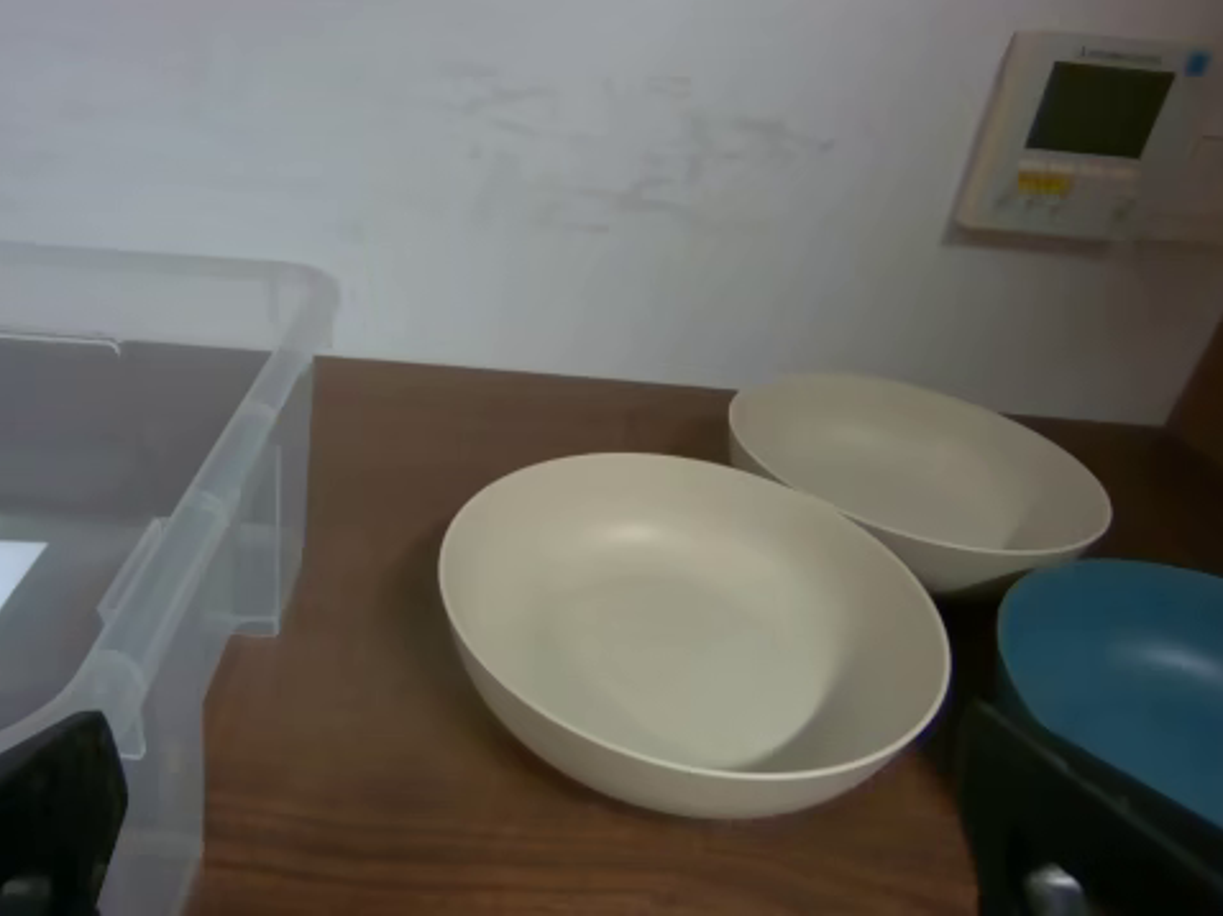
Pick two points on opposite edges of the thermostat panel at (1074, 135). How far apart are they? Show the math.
Real size ≈ 13.9 cm
Edges: (983, 127), (1189, 147)
Size in the image = √((1189 - 983)² + (147 - 127)²) = 207 px
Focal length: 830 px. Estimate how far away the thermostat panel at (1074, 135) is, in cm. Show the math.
Distance = focal length · real size / size in the image = 830 · 13.9 / 207 = 55.7 cm
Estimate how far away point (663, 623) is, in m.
0.377
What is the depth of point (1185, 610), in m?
0.368
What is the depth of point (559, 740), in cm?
26.6
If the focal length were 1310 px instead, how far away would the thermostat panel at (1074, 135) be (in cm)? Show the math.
Distance = focal length · real size / size in the image = 1310 · 13.9 / 207 = 88.0 cm
